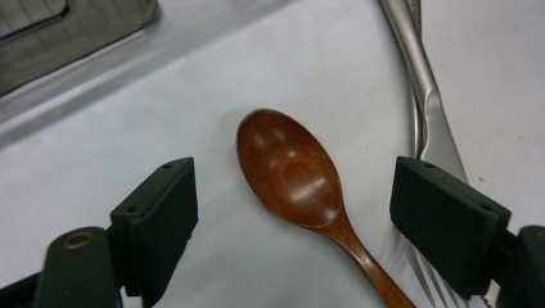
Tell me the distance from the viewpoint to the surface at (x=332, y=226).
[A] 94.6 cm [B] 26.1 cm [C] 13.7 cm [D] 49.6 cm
C
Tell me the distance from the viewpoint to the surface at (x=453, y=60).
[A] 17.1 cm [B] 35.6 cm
A
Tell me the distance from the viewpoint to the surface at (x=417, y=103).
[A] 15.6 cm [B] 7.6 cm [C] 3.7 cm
A
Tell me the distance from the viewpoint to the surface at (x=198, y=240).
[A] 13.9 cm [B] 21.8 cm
A
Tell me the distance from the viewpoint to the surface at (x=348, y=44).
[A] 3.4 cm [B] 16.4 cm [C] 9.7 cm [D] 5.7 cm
B
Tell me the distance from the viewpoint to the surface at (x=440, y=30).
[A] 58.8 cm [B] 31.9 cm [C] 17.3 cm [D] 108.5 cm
C
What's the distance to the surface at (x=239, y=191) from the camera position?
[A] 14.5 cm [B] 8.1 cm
A
